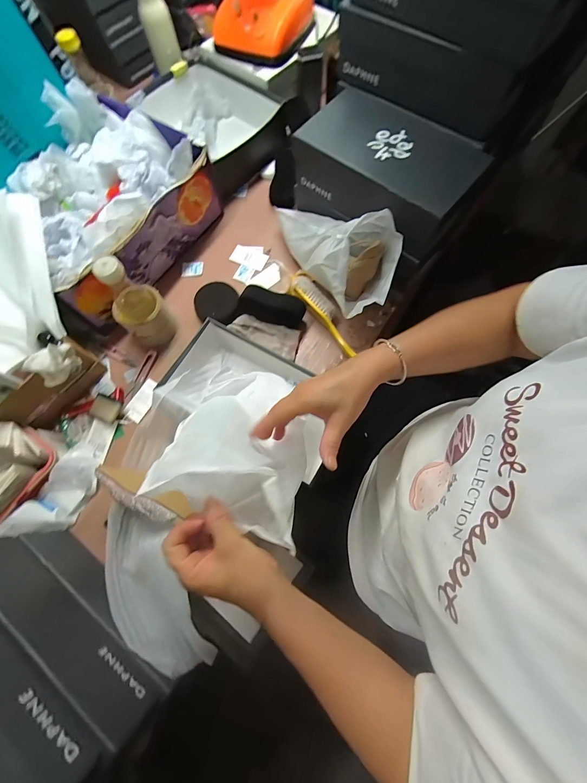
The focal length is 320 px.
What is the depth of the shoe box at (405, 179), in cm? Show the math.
Edges: (295, 132), (454, 205)
Actual size ≈ 31.5 cm
Apparent size = √((454 - 295)² + (205 - 132)²) = 175 px
Depth = focal length · actual size / apparent size = 320 · 31.5 / 175 = 57.6 cm
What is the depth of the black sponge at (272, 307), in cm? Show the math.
Edges: (239, 298), (304, 315)
Actual size ≈ 13.3 cm
Apparent size = √((304 - 239)² + (315 - 298)²) = 67 px
Depth = focal length · actual size / apparent size = 320 · 13.3 / 67 = 63.5 cm
